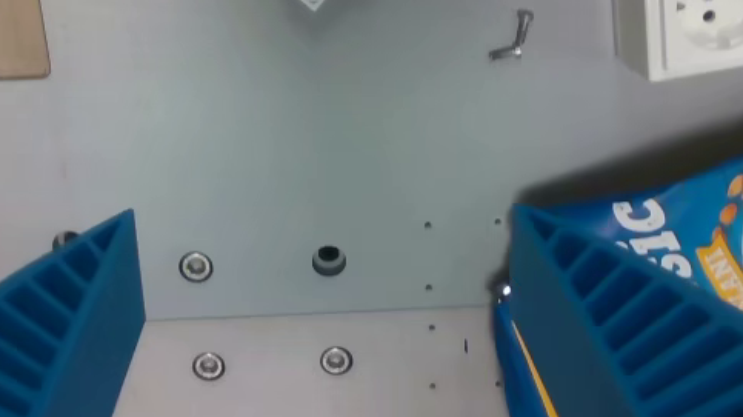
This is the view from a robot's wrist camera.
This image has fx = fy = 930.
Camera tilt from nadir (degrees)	24 deg
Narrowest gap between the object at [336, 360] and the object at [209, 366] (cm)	5.2 centimetres
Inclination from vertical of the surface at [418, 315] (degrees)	90 deg
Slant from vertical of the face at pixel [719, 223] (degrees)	77 deg
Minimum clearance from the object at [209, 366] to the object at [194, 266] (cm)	4.4 centimetres
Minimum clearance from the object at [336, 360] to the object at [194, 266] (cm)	7.7 centimetres
